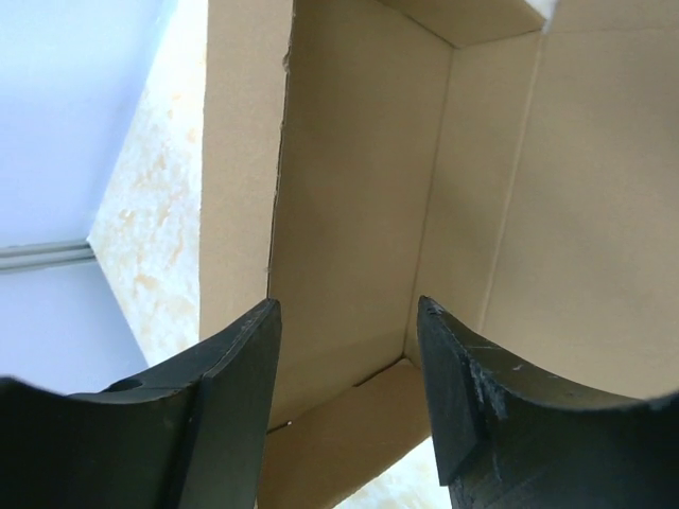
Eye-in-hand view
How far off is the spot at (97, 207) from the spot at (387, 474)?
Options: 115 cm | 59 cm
59 cm
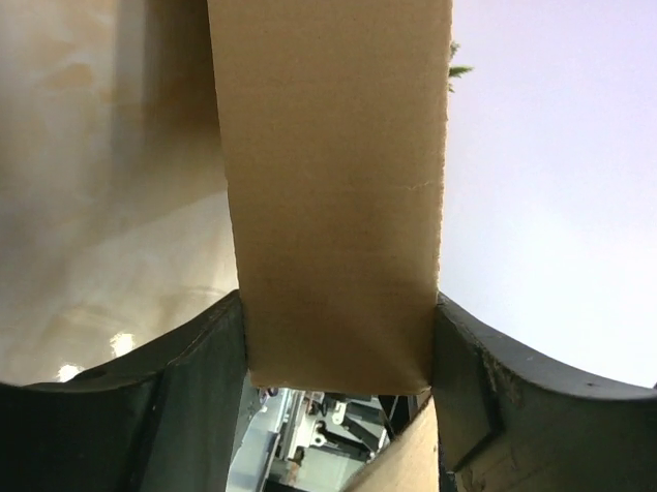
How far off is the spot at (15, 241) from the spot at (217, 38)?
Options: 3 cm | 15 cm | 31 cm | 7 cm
7 cm
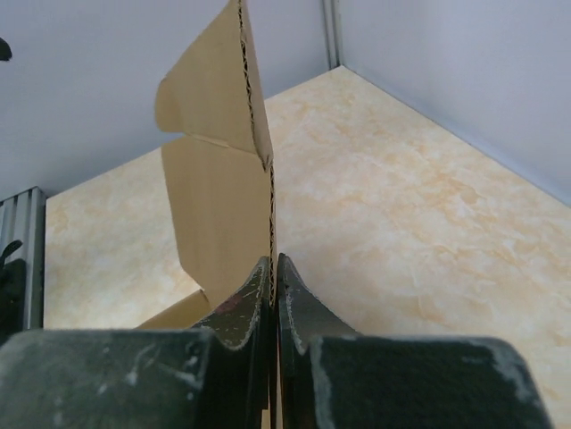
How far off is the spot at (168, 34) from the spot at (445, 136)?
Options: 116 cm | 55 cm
55 cm
